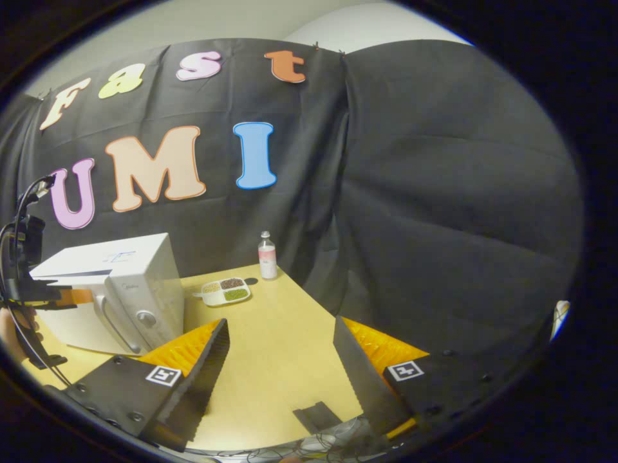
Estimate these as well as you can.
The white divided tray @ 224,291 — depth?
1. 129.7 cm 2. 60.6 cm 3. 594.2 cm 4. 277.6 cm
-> 2
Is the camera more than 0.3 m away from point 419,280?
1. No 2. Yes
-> 2
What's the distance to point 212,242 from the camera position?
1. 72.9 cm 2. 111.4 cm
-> 1
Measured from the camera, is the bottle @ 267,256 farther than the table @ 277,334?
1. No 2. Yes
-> 2
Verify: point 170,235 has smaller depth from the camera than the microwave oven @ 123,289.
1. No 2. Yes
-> 1
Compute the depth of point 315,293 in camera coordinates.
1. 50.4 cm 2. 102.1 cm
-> 2
